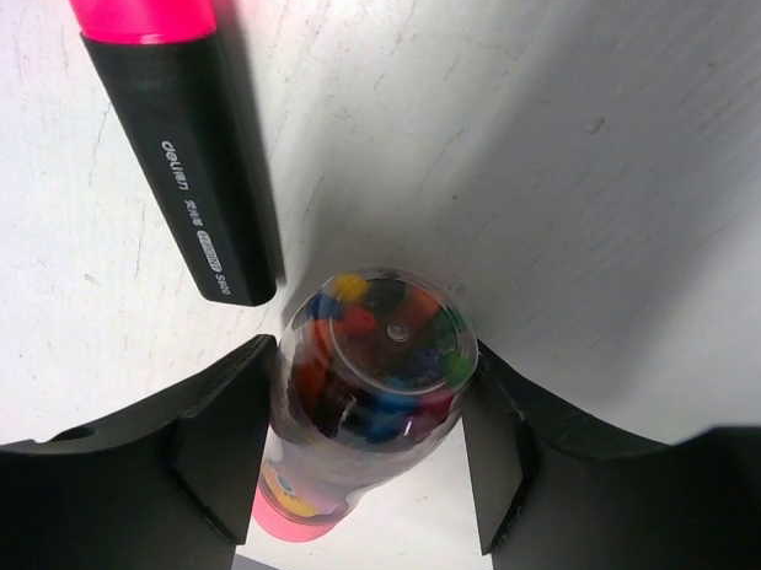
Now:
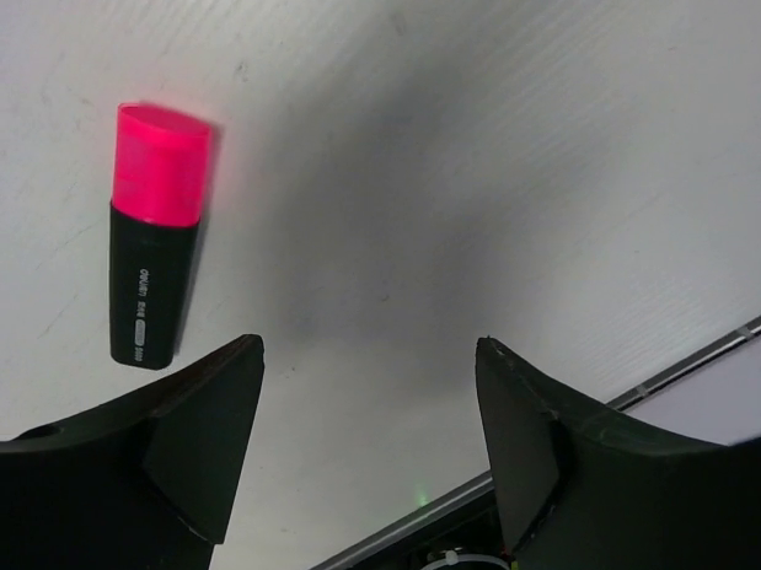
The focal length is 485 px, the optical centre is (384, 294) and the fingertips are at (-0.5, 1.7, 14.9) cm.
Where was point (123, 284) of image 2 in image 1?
[154, 175]
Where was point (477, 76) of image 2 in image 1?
out of view
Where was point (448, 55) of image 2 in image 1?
out of view
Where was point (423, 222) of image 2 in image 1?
out of view
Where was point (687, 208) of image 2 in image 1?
out of view
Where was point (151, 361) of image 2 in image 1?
[241, 294]
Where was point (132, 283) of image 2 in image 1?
[162, 169]
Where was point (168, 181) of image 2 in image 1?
out of view
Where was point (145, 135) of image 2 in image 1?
out of view
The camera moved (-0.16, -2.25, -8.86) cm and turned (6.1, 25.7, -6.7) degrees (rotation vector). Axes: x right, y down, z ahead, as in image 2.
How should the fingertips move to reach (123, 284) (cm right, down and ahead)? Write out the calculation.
Match in image 1: (154, 175)
Lens distortion: small
Without the rotation = (154, 175) rotated by (-6.1, -25.7, 6.7) degrees = (-178, 140)
Shift in x = -178 - 123 = -301 px
Pixels from centre = -178 - 384 = -562 px
Depth = (focal length · move right - pixels from centre · move ahead) / shift = (485 · (-0.16) - (-562) · (-8.86)) / (-301) = (-77.6 - 4979.32) / (-301) = -5056.92 / (-301) = 16.8 cm
Right of the camera = (x - centre x) · depth / focal length = (123 - 384) · 16.8 / 485 = -9.0 cm
Down from the camera = (y - centre y) · depth / focal length = (284 - 294) · 16.8 / 485 = -0.3 cm
Offset = (right, down, depth) - fingertips = (-9.0, -0.3, 16.8) - (-0.5, 1.7, 14.9) = (-8.5, -2.0, 1.9) cm
Would the fingertips close on that exact spot? no
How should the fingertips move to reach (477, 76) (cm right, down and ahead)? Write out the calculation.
Match in image 1: out of view, so can't triangulate
Depth by eye ≈ 14.9 cm
Right of the camera = (x - centre x) · depth / focal length = (477 - 384) · 14.9 / 485 = 2.9 cm
Down from the camera = (y - centre y) · depth / focal length = (76 - 294) · 14.9 / 485 = -6.7 cm
Offset = (right, down, depth) - fingertips = (2.9, -6.7, 14.9) - (-0.5, 1.7, 14.9) = (3.4, -8.4, 0.0) cm
Would the fingertips close on that exact spot? no
